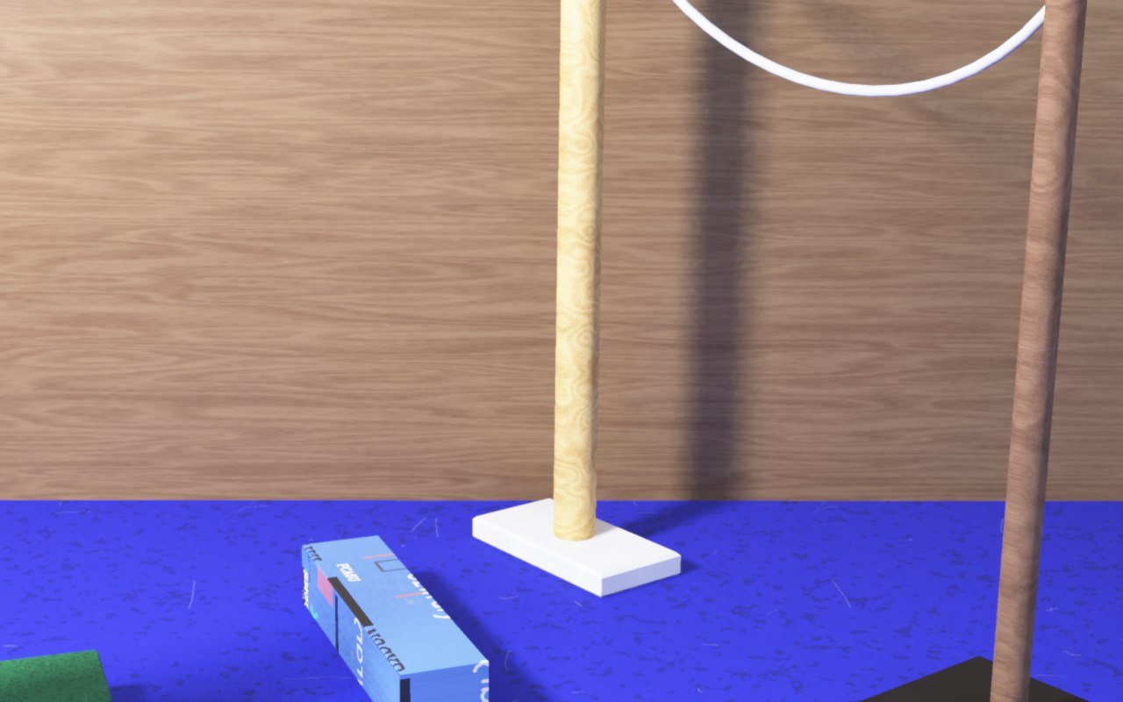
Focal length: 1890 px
| the box at column 389, row 625 depth (cm) | 97 |
| the spot at column 1106, row 561 depth (cm) | 117 |
| the spot at column 15, row 482 depth (cm) | 125 |
| the spot at column 71, row 219 depth (cm) | 121 |
| the spot at column 772, row 464 depth (cm) | 127 |
| the spot at column 446, row 443 depth (cm) | 125 |
| the box at column 389, row 625 to the spot at column 772, row 464 straight line (cm) | 38 |
